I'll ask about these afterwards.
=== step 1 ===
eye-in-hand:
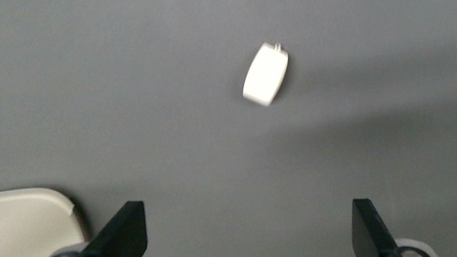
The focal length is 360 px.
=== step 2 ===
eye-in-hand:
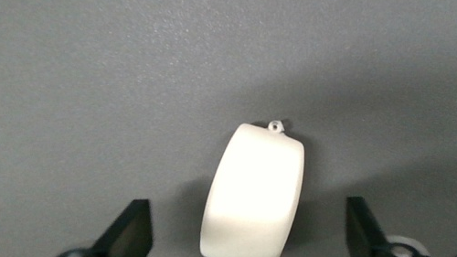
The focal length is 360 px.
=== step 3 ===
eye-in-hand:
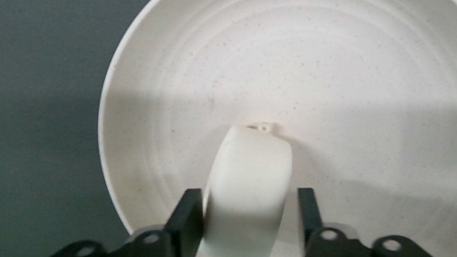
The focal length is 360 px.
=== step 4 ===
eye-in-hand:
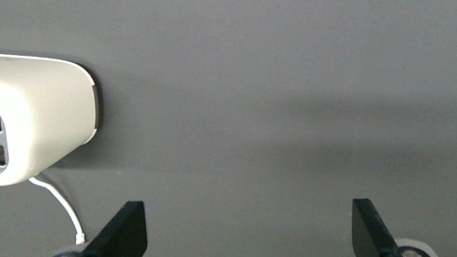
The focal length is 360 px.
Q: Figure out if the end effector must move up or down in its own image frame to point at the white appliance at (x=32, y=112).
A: up
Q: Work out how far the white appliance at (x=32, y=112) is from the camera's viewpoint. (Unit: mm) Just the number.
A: 407
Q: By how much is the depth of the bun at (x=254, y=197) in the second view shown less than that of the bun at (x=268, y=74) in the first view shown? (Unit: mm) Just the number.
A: 252
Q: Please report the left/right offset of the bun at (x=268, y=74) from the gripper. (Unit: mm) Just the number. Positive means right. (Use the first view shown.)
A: 5
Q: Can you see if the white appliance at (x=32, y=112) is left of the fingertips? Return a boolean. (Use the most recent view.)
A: True
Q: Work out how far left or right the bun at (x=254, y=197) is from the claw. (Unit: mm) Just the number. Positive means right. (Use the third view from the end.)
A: 3
